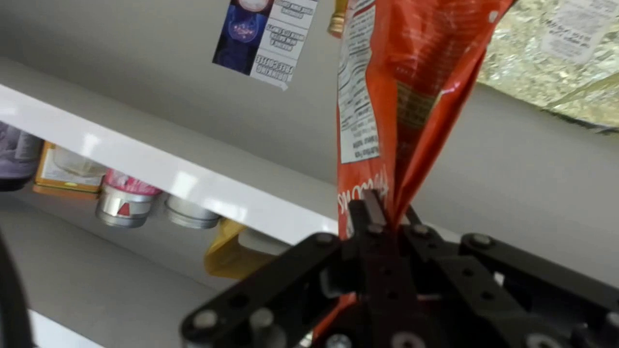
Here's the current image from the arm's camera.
Could you estimate how far pixel <158, 24> is from the camera? Answer in a sentence. Answer: Seen from the camera, pixel <158, 24> lies at a depth of 22.6 inches.
What's the distance from my viewpoint to pixel <154, 140>? Answer in a sentence. Answer: Looking through the camera, pixel <154, 140> is about 15.7 inches away.
Is pixel <60, 109> nearer the camera than pixel <27, 182>, or is it the reverse? Answer in a sentence. Answer: Looking at pixel <60, 109> and pixel <27, 182>, what sits nearer the lens is pixel <60, 109>.
What's the camera-distance offset of pixel <475, 158> beyond pixel <240, 195>? Answer in a sentence. Answer: The front-to-back separation from pixel <240, 195> back to pixel <475, 158> is 6.2 inches.
Estimate the real-world distance between pixel <182, 187> and pixel <158, 24>. Answer in a sentence. Answer: The Euclidean distance from pixel <182, 187> to pixel <158, 24> measures 13.7 inches.
distance camera pixel <182, 187>
Answer in a sentence. Answer: The distance between the lens and pixel <182, 187> is 14.5 inches.
